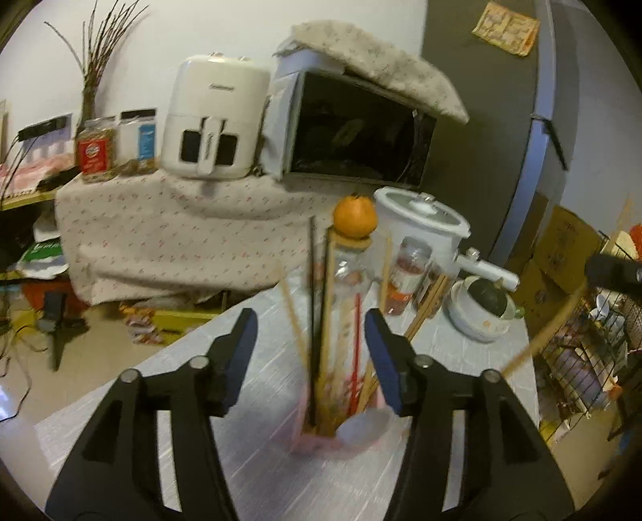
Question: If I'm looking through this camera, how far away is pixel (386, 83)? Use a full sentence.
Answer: Pixel (386, 83) lies at roughly 0.479 metres from the camera.

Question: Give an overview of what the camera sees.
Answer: Two dark gripper fingers reach over a table holding a container of chopsticks and other utensils, with jars, a white pot and bowls nearby. Behind it, a white air fryer and a microwave sit on a patterned cloth next to a tall grey refrigerator. A wire basket and cardboard boxes are on the right.

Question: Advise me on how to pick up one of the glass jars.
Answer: Grip its sides gently and keep it upright.

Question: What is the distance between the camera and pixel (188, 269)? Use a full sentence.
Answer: In this image, the depth of pixel (188, 269) is roughly 0.541 metres.

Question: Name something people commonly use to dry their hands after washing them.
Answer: A towel.

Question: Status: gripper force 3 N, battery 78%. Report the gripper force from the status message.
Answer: The gripper force is 3 N.

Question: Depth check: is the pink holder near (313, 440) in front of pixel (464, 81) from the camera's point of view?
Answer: Yes.

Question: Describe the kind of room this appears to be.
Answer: It looks like a home kitchen or dining area with appliances and a covered table.

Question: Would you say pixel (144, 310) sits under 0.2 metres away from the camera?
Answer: No.

